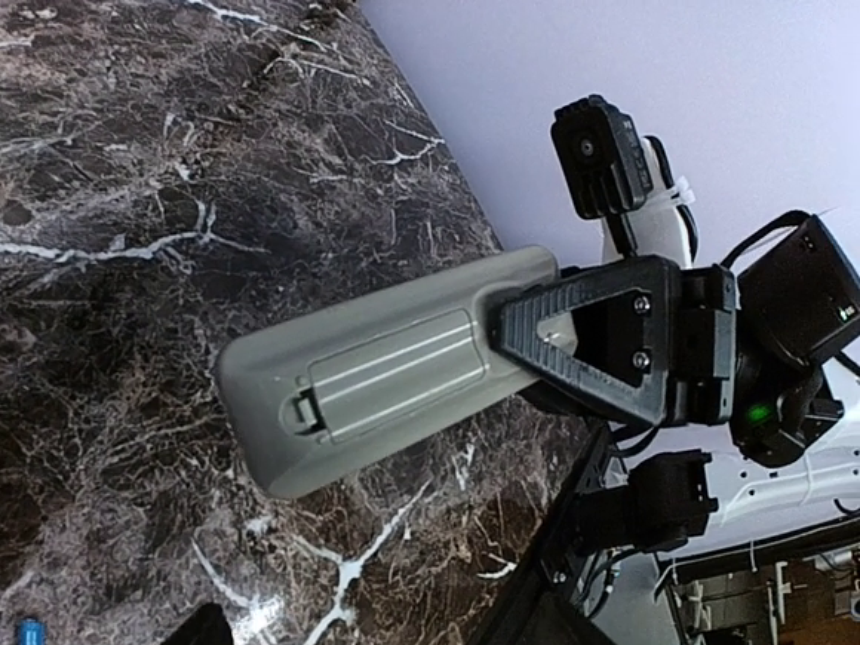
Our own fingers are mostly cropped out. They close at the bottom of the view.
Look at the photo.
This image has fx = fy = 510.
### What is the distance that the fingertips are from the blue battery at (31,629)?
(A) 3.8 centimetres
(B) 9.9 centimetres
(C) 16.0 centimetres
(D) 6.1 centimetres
C

